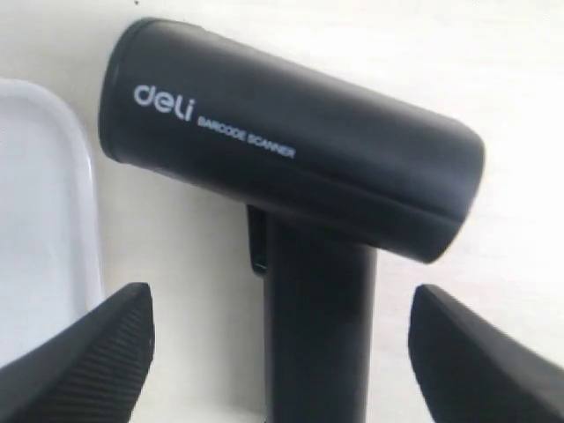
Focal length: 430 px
Depth of the point at x=67, y=143 from the viewer? No need to be exact. -> Close to 180 millimetres.
Estimate the distance from the camera to the point at x=389, y=171. No need to be exact. -> 103 millimetres, roughly.
Give the depth of the tray seen at x=44, y=203 relative to the camera. No need to be exact. -> Approximately 189 millimetres.
Camera distance of the point at x=168, y=192? No need to be exact. -> 181 millimetres, roughly.
In three-dimensional space, how far apart are the tray seen at x=44, y=203 and the point at x=156, y=340? No need to be exact. -> roughly 113 millimetres
How far is the point at x=181, y=122 from me, looking through this camera? No need to be exact. -> Depth: 104 millimetres.
Estimate how far from the lens the point at x=552, y=277 is. No need to be exact. -> I'd say 164 millimetres.
